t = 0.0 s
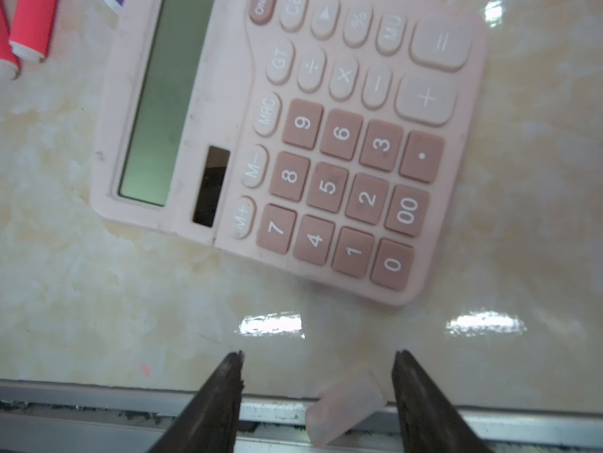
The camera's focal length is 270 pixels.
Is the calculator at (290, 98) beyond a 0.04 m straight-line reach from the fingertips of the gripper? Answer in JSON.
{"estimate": true}
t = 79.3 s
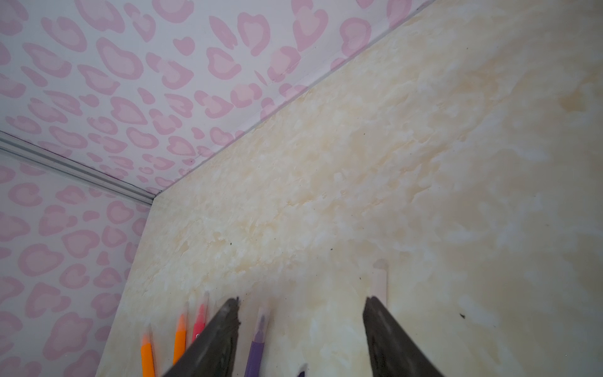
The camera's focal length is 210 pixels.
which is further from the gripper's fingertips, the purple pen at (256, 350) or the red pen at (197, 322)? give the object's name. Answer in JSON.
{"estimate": "red pen"}
